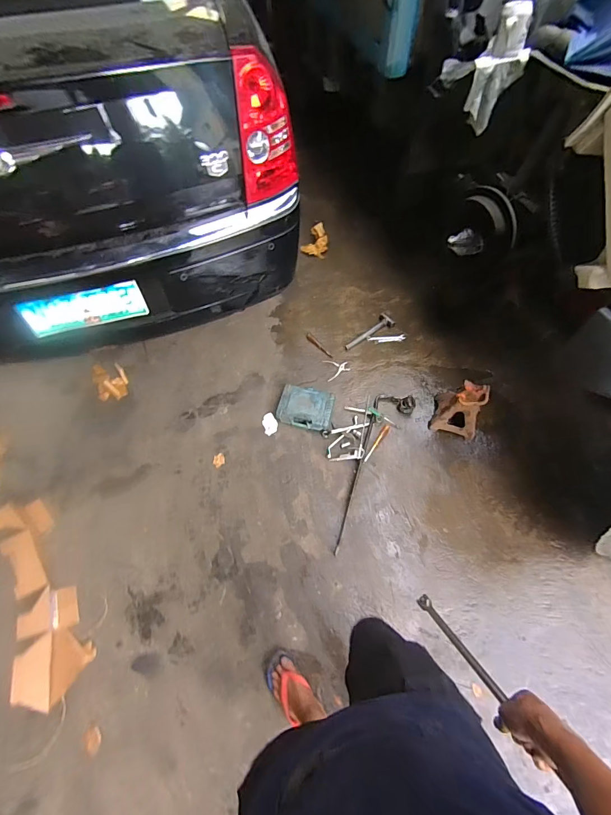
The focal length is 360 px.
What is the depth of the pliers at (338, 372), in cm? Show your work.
Edge pixels: (347, 361), (328, 381)
Physical size parallel to the image plane ≈ 13.4 cm
Size in pixels = sqrt((347 - 328)^2 + (381 - 361)^2) = 28 px
Distance = focal length * physical size / size in pixels = 360 * 13.4 / 28 = 172.3 cm
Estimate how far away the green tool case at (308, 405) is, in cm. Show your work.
Edge pixels: (278, 401), (332, 415)
Physical size parallel to the image plane ≈ 24.7 cm
Size in pixels = sqrt((332 - 278)^2 + (415 - 401)^2) = 56 px
Distance = focal length * physical size / size in pixels = 360 * 24.7 / 56 = 158.8 cm
